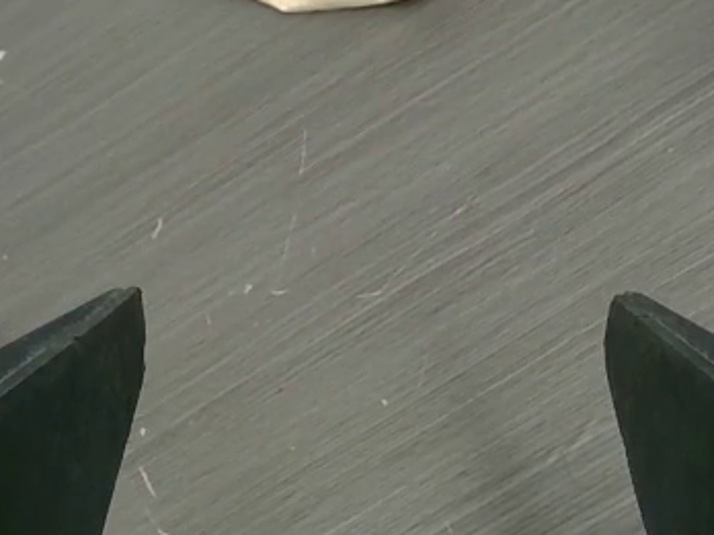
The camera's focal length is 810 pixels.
[request] Is it the case that the spot at (712, 394) lies farther from the camera than the spot at (651, 39)?
[reply] no
[request] What distance is the spot at (384, 384) from the camera at?
[reply] The depth is 374 millimeters.
[request] So which is further, the spot at (421, 294) or the spot at (245, 23)?
[reply] The spot at (245, 23) is the farther one.
[request] So how far is the spot at (245, 23) from the spot at (364, 85)?
[reply] The distance is about 100 millimeters.
[request] Guess how far the spot at (138, 474) is from the lens.
[reply] It's about 397 millimeters away.
